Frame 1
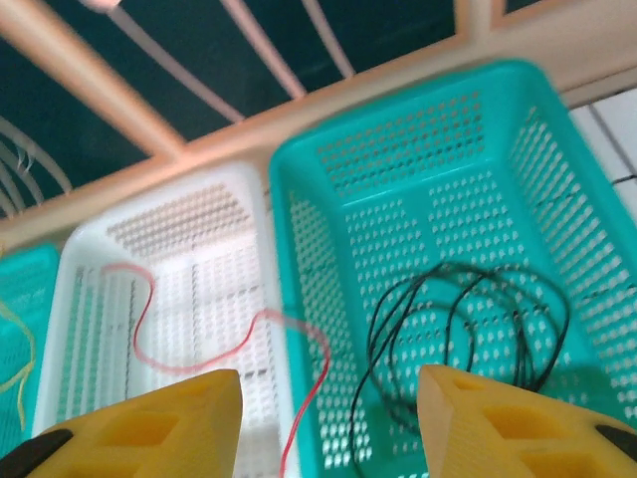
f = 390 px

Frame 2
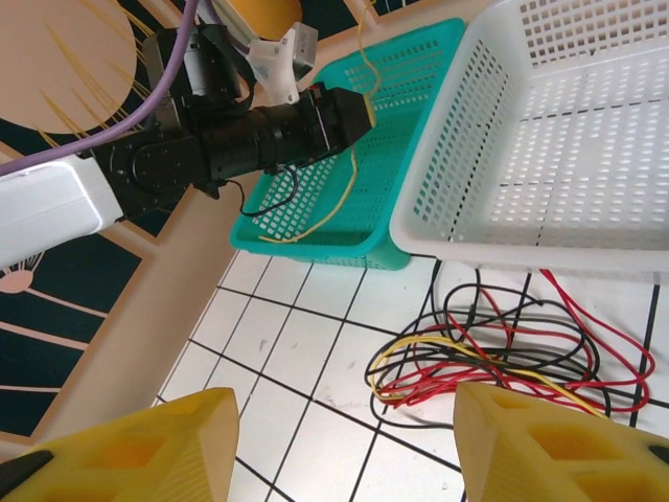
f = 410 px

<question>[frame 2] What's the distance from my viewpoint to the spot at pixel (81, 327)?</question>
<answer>64.3 centimetres</answer>
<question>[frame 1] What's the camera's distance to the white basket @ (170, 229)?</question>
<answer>48.2 centimetres</answer>
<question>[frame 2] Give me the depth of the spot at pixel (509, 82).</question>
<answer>51.2 centimetres</answer>
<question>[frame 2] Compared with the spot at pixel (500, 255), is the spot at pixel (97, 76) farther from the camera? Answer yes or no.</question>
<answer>yes</answer>
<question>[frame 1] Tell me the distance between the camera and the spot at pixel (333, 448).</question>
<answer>30.0 centimetres</answer>
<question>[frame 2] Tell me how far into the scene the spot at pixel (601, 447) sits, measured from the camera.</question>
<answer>6.5 centimetres</answer>
